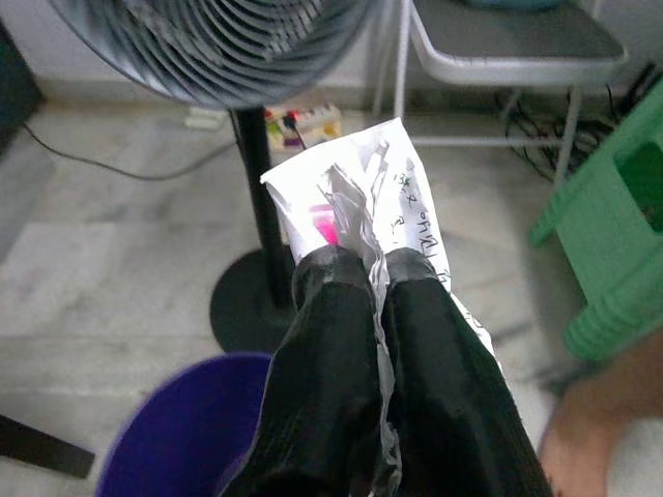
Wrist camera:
The spot at [120, 39] is at a depth of 34.1 cm.
Of the spot at [427, 32] and the spot at [601, 456], the camera is closer to the spot at [601, 456].
The actual distance between the spot at [322, 40] and the spot at [427, 32] is close to 55.6 cm.
Checking the spot at [143, 317] against the spot at [653, 224], the farther from the camera turns out to be the spot at [143, 317].
Given the spot at [49, 258] and the spot at [322, 40], the farther one from the lens is the spot at [49, 258].
Taking depth into account, the spot at [601, 456] and the spot at [120, 39] are 86.5 cm apart.
